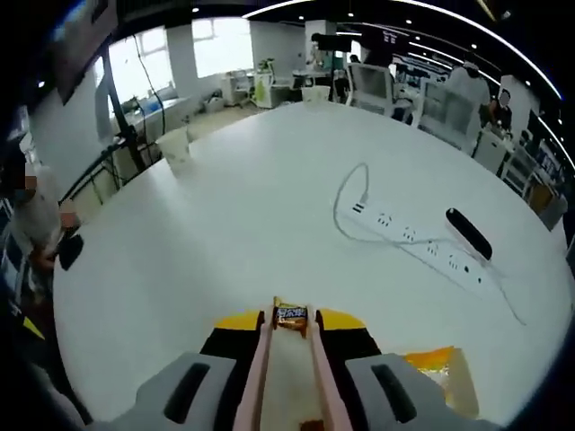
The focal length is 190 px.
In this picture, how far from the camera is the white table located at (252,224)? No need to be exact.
25 cm
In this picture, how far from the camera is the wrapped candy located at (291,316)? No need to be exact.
12 cm
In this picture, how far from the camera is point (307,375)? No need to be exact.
13 cm
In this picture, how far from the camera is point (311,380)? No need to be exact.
13 cm
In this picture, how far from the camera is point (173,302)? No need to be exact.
18 cm
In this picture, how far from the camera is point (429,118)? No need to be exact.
96 cm
